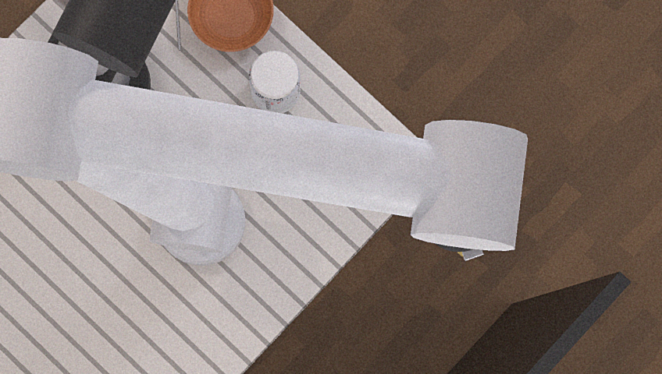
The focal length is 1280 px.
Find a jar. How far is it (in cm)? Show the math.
Pixel: (275, 82)
Edge pixels: (249, 82), (300, 82)
Size in pixels = 300 - 249 = 51 px
Physical size ≈ 7.0 cm
Depth = focal length · physical size / size in pixels = 1280 · 7.0 / 51 = 175.7 cm
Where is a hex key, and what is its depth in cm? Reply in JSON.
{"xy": [178, 25], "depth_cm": 188.7}
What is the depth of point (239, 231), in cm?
181.5
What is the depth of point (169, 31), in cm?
188.9
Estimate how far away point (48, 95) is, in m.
1.073
